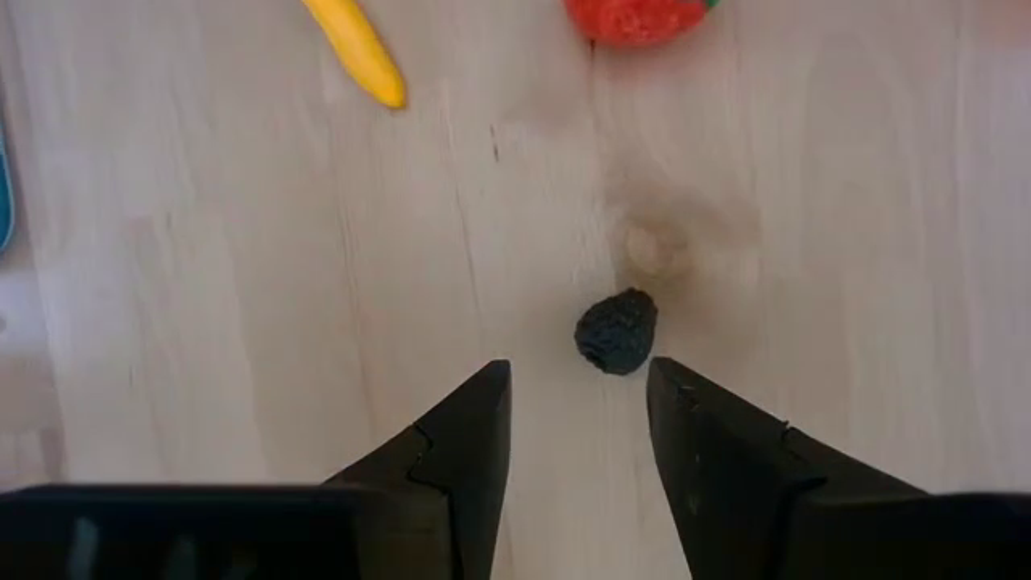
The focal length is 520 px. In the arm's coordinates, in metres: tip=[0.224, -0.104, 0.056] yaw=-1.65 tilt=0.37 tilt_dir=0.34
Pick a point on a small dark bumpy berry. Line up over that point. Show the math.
Small dark bumpy berry: at (617, 323)
Where the gripper would land: (578, 359)
Error right in the picture ≈ 0.011 m
Error up in the picture ≈ 0.011 m
Picture right, in the arm's axes = (cos(yaw), sin(yaw)) = (cos(-1.65), sin(-1.65)) = (-0.079, -0.997)
Picture up, in the arm's axes = (-sin(yaw), cos(yaw)) = (0.997, -0.079)
Move = error right × picture right + error up × picture up = 0.011 × (-0.079, -0.997) + 0.011 × (0.997, -0.079) = (0.010, -0.012) m
Goal = tip + move = (0.224, -0.104) + (0.010, -0.012) = (0.234, -0.116) m
Length of the move = √(0.010² + (-0.012)²) = 0.016 m
Lined up already (within 0.02 m)? 0.016 < 0.02, so yes
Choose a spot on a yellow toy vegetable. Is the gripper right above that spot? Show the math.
Yellow toy vegetable: at (389, 91)
Where the gripper would land: (578, 359)
Error right in the picture ≈ -0.061 m
Error up in the picture ≈ 0.085 m
Picture right, in the arm's axes = (cos(yaw), sin(yaw)) = (cos(-1.65), sin(-1.65)) = (-0.079, -0.997)
Picture up, in the arm's axes = (-sin(yaw), cos(yaw)) = (0.997, -0.079)
Move = error right × picture right + error up × picture up = -0.061 × (-0.079, -0.997) + 0.085 × (0.997, -0.079) = (0.090, 0.054) m
Goal = tip + move = (0.224, -0.104) + (0.090, 0.054) = (0.314, -0.050) m
Length of the move = √(0.090² + 0.054²) = 0.105 m
Lined up (within 0.02 m)? 0.105 ≥ 0.02, so no
